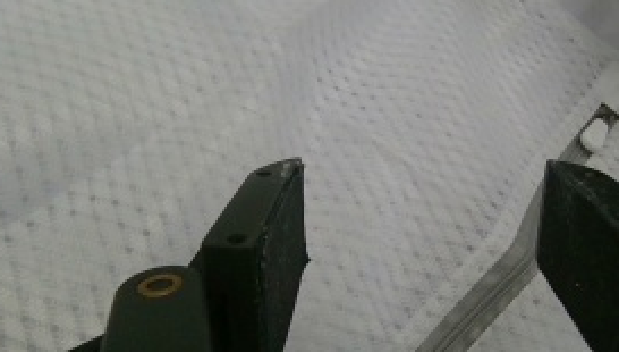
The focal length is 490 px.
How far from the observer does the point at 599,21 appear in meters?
0.253

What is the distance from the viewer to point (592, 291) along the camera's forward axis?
78 millimetres

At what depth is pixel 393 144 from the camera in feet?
0.637

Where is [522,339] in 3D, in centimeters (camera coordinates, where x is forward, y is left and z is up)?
(17.0, -7.8, -6.0)

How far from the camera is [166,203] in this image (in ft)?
0.550

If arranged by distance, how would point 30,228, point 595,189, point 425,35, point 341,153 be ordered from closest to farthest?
point 595,189 < point 30,228 < point 341,153 < point 425,35

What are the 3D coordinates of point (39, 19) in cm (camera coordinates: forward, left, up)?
(18.9, 9.4, 5.5)

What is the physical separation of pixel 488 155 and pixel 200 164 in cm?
11.5

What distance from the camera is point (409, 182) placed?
0.618ft

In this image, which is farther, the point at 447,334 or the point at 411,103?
the point at 411,103

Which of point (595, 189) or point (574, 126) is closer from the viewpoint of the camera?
point (595, 189)

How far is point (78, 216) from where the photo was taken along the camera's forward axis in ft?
0.529

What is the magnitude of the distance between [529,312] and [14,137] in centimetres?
18.6

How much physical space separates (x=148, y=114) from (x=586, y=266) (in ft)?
0.489

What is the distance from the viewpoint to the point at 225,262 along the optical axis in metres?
0.076

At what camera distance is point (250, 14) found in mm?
207

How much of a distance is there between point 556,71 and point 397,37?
0.083 meters

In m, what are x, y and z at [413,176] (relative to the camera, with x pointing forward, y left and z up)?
(0.190, -0.041, 0.000)

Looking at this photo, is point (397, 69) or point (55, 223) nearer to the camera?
point (55, 223)

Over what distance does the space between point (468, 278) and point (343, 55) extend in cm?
10.4

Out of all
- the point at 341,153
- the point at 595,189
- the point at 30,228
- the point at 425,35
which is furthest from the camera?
the point at 425,35

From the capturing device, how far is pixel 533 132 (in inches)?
8.29

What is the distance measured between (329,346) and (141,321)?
0.103 m
